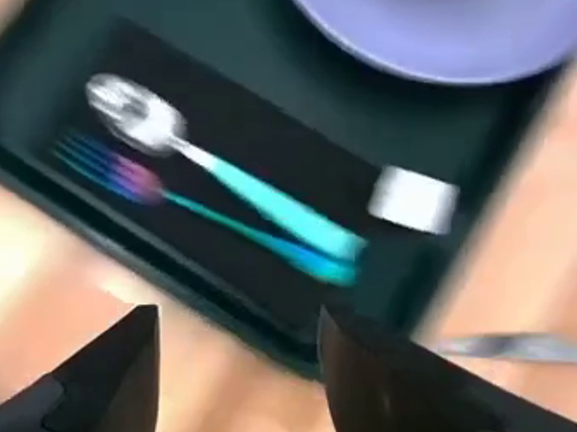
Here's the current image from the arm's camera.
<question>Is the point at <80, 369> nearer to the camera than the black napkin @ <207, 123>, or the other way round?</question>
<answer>I'd say the point at <80, 369>.</answer>
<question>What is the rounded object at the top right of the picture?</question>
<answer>It is a purplish-blue dish, such as a plate or bowl.</answer>
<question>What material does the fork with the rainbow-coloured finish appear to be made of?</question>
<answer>It appears to be made of metal.</answer>
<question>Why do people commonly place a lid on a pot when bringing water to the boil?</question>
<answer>A lid traps heat and steam, so the water boils sooner.</answer>
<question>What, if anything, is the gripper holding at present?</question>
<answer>The gripper is not holding anything.</answer>
